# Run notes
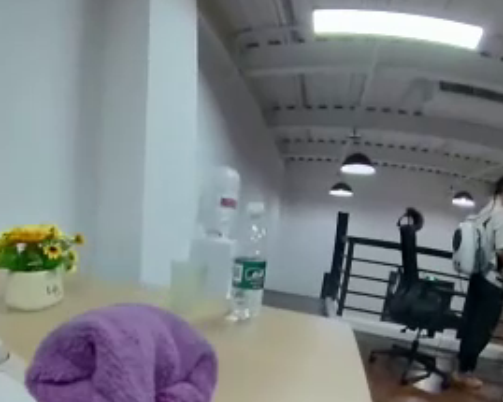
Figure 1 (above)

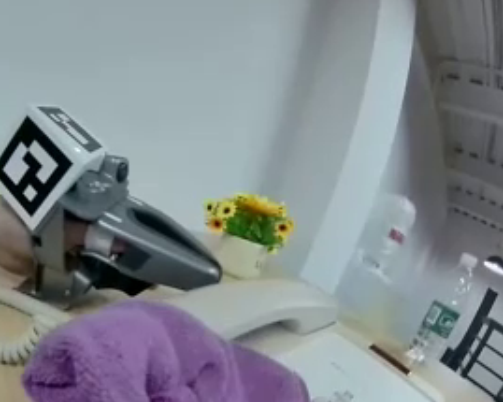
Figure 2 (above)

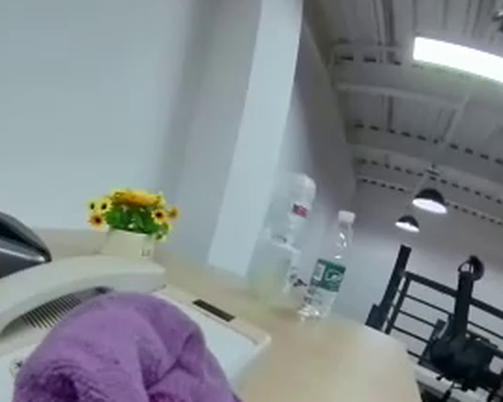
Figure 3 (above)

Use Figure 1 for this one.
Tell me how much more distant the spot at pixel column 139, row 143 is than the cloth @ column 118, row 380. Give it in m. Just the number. 1.12
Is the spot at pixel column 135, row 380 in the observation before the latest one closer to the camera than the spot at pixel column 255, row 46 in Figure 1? yes
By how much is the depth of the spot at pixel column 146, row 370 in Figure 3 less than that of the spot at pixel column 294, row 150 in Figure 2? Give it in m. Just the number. 1.35
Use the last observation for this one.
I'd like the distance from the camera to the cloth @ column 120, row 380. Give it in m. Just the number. 0.06
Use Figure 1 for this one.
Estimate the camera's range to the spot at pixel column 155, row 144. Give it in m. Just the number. 1.25
